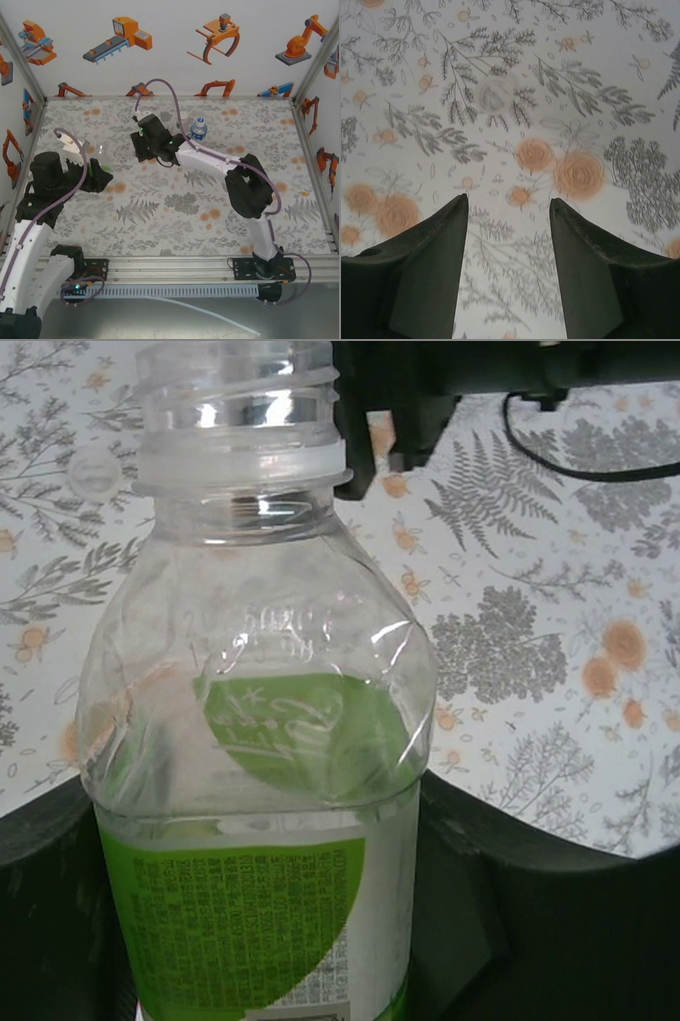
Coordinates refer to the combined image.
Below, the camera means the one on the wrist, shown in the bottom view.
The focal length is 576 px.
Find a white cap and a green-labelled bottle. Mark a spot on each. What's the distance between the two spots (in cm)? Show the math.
White cap: at (96, 468), depth ≈ 36.6 cm
Green-labelled bottle: at (253, 757), depth ≈ 7.8 cm
Gap across the image ≈ 17.5 cm
Depth gap = 36.6 - 7.8 = 28.8 cm
Total distance = sqrt(gap across the image^2 + depth gap^2) = sqrt(17.5^2 + 28.8^2) = 33.7 cm
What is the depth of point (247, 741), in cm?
7.8
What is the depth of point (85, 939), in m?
0.087
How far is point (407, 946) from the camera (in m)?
0.095
